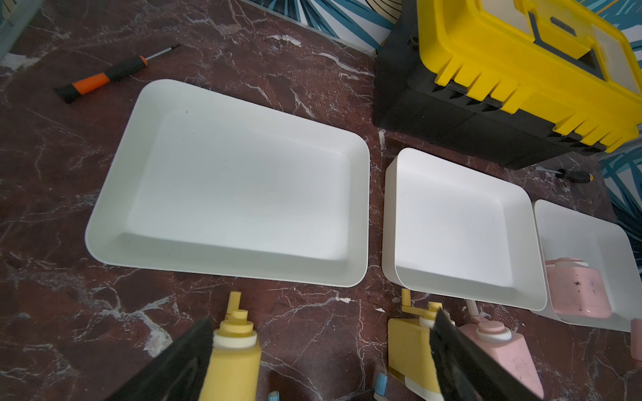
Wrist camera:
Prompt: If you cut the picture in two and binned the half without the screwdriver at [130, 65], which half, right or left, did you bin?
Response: right

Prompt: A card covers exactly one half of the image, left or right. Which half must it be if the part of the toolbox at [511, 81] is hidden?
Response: right

